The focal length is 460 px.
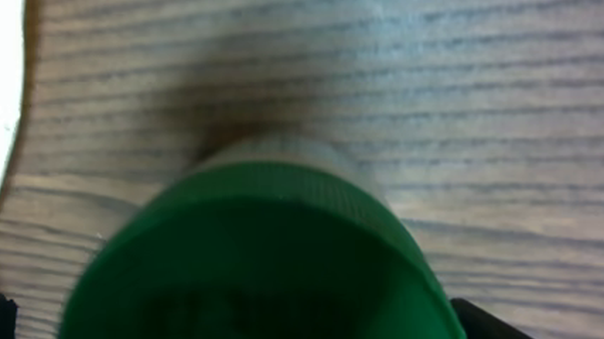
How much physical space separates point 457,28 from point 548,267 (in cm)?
8.0

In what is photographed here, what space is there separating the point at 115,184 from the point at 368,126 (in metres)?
0.086

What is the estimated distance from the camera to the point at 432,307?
0.076 metres

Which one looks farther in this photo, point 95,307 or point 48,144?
point 48,144

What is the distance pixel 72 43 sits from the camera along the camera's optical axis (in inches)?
5.60

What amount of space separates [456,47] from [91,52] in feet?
0.379

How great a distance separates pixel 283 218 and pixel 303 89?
0.080 meters

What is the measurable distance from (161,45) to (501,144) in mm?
111

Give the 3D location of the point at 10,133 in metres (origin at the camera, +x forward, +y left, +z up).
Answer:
(0.139, 0.096, 0.012)

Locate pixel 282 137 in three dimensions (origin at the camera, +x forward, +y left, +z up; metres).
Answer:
(0.147, 0.007, 0.010)

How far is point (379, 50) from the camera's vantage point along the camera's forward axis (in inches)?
5.66

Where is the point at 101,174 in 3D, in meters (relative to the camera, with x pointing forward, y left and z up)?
(0.150, 0.069, -0.002)

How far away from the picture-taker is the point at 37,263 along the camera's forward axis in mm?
155

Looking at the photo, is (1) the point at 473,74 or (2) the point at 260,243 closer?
(2) the point at 260,243

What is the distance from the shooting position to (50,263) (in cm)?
15.5

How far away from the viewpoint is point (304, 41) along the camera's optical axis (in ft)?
0.470

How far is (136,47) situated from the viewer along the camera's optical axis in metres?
0.143

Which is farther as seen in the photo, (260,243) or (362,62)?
(362,62)

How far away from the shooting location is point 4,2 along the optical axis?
5.05 inches

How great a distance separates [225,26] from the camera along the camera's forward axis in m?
0.142

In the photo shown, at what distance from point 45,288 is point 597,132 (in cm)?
18.9
